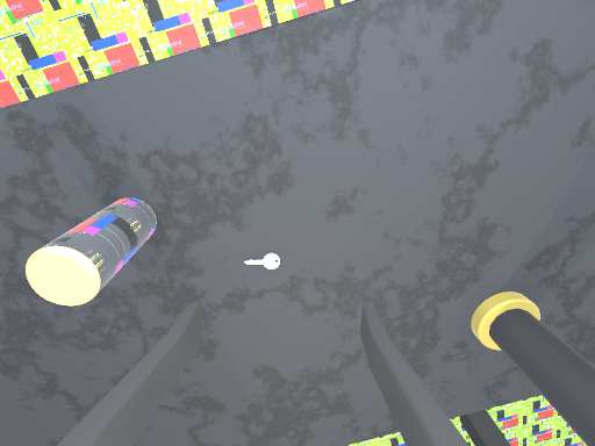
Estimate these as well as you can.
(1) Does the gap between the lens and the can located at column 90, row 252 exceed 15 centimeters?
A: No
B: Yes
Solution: B: Yes
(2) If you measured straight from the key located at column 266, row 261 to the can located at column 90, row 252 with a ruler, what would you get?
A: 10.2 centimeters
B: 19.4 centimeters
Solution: B: 19.4 centimeters
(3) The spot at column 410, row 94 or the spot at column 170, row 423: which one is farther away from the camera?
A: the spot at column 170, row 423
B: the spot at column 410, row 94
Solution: A: the spot at column 170, row 423
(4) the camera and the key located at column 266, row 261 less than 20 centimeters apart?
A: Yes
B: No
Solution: B: No
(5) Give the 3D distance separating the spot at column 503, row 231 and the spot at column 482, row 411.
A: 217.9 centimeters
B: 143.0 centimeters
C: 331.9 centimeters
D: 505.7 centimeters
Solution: B: 143.0 centimeters
